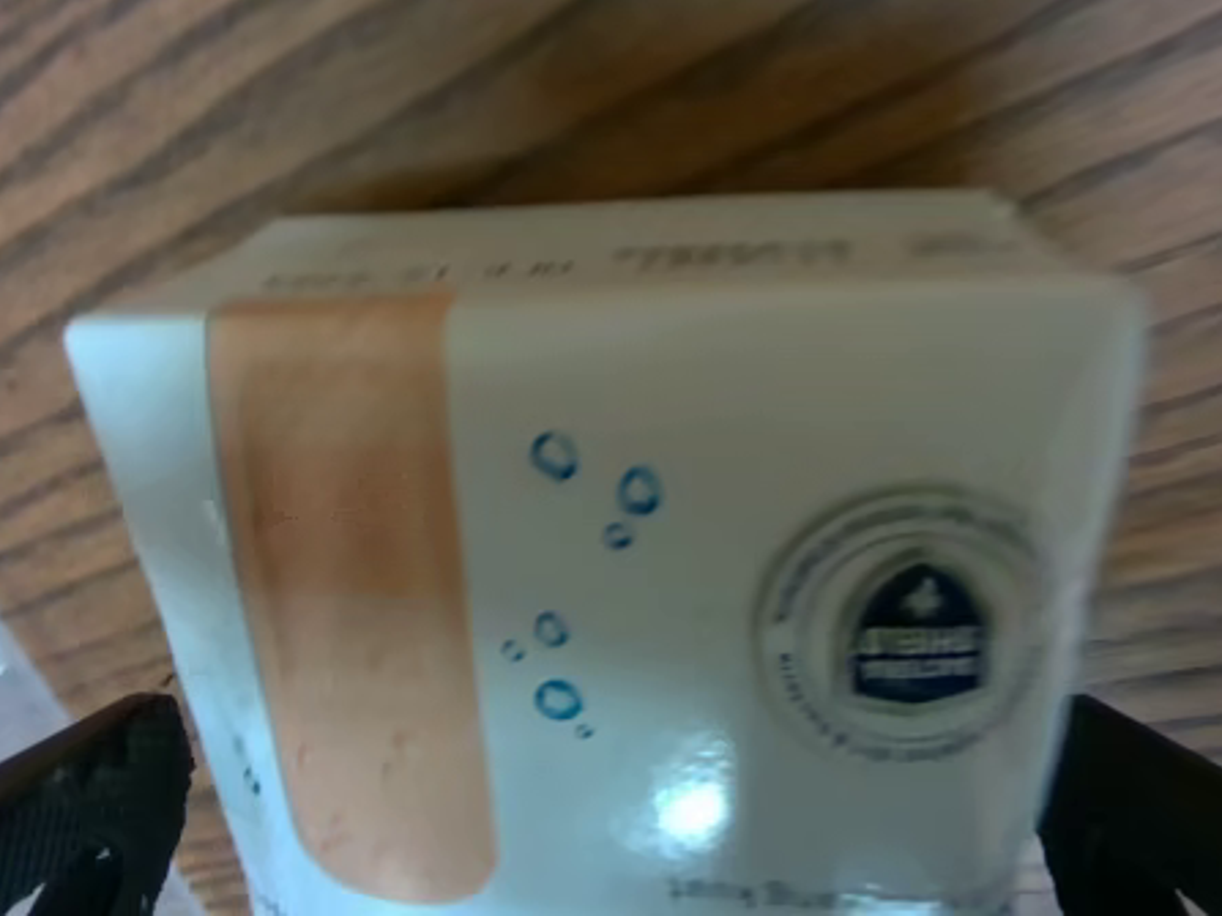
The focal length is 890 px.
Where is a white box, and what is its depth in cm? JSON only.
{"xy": [619, 482], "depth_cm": 6.2}
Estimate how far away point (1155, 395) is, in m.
0.10
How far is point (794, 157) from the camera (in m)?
0.09
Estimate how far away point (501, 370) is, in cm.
6.0
